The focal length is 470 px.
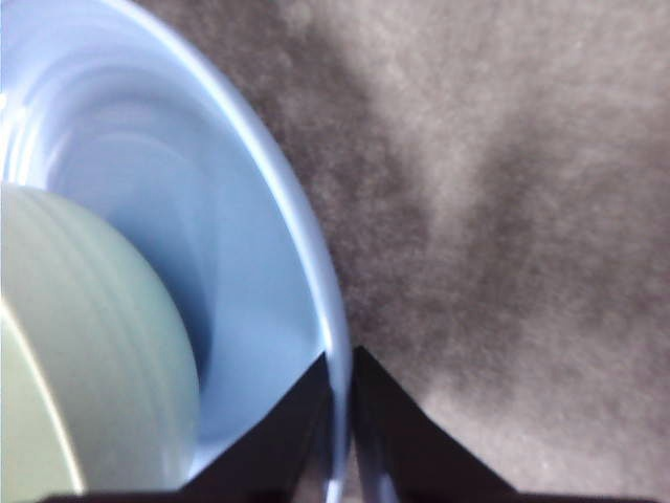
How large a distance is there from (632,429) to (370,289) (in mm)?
62

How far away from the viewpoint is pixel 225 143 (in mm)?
130

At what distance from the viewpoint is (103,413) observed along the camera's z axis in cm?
9.9

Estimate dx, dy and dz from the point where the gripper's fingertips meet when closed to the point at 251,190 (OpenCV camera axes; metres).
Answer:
(-0.026, -0.046, 0.005)

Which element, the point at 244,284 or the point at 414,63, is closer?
the point at 414,63

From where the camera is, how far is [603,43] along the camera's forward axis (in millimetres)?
82

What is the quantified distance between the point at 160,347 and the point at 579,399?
0.10 m

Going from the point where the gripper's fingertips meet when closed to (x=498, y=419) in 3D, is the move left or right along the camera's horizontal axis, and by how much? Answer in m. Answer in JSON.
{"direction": "right", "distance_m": 0.035}

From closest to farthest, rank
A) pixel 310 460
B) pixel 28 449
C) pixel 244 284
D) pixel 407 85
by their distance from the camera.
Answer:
pixel 310 460, pixel 407 85, pixel 244 284, pixel 28 449

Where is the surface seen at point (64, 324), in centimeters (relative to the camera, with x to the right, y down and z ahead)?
(-5.8, 1.5, 9.8)

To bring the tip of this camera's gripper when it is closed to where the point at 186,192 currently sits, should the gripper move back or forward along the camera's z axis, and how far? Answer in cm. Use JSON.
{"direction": "forward", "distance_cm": 2.2}

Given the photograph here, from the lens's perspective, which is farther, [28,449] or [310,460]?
[28,449]

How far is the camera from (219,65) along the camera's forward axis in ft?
0.41

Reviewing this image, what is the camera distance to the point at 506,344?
4.08 inches

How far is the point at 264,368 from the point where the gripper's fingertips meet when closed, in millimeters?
29

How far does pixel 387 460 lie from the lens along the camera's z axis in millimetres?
76

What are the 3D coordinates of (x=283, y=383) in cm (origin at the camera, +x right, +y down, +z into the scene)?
(-1.7, 3.8, 13.4)

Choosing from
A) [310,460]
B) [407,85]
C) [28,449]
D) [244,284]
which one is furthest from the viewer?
[28,449]

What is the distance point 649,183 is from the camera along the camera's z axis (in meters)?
0.08

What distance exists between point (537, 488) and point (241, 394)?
0.09 metres

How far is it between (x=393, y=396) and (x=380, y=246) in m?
0.04

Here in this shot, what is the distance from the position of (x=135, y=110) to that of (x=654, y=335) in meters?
0.15

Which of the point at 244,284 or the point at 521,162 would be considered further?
the point at 244,284

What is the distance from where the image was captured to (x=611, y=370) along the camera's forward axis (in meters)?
0.09

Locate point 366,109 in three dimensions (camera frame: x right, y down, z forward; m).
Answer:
(0.005, -0.032, 0.107)

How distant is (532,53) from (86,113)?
14.5 centimetres

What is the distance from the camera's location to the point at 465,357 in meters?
0.11
